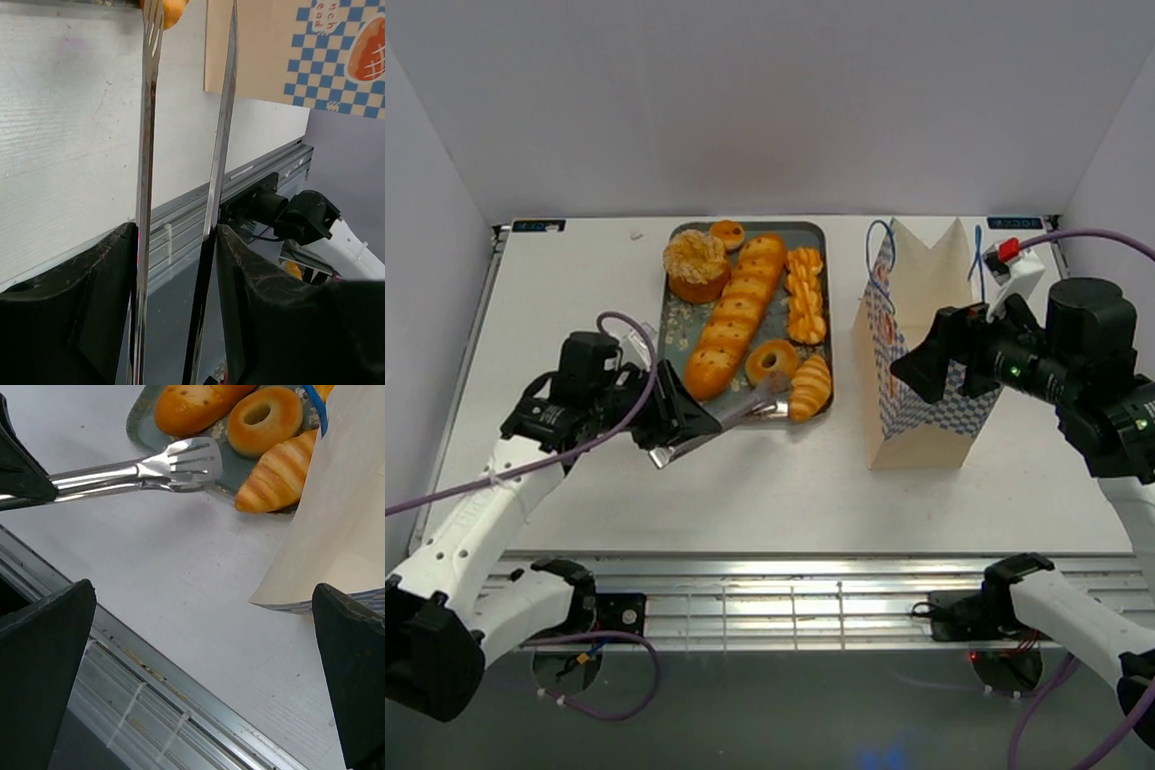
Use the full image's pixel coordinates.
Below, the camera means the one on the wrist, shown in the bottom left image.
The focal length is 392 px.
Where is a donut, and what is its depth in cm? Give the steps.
Pixel: (264, 419)
Edge pixels: (228, 441), (300, 399)
Size in pixels = √((300 - 228)² + (441 - 399)²) = 83 px
Real size ≈ 9.9 cm
Distance = focal length × real size / size in pixels = 392 × 9.9 / 83 = 46.8 cm
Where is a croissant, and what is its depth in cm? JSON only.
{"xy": [275, 471], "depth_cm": 43.4}
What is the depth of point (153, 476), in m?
0.400
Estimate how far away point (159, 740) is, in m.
0.476
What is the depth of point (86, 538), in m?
0.579
